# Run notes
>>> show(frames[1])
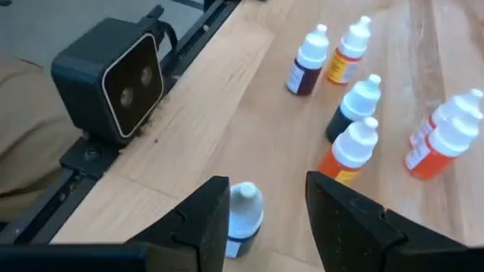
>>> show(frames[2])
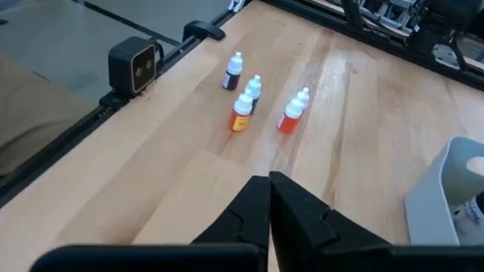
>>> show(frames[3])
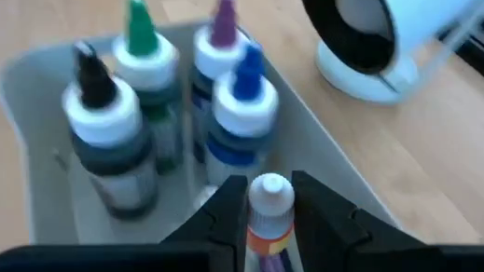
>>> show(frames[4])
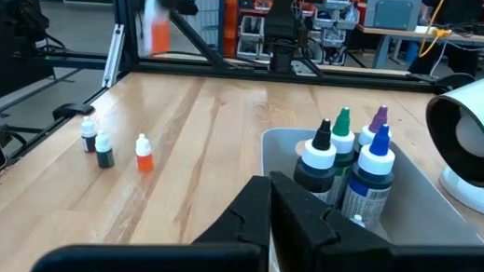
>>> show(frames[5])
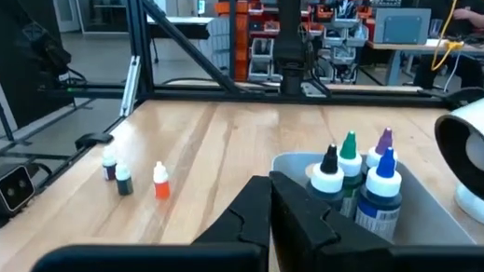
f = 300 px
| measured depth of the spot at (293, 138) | 55 cm |
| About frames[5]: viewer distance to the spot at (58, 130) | 253 cm |
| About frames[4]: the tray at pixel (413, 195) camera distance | 27 cm |
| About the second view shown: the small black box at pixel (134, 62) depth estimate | 29 cm |
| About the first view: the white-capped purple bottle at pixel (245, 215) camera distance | 11 cm |
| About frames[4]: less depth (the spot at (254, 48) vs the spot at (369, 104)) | The spot at (369, 104) |
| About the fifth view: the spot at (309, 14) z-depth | 207 cm |
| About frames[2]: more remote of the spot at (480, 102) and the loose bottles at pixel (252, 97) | The spot at (480, 102) |
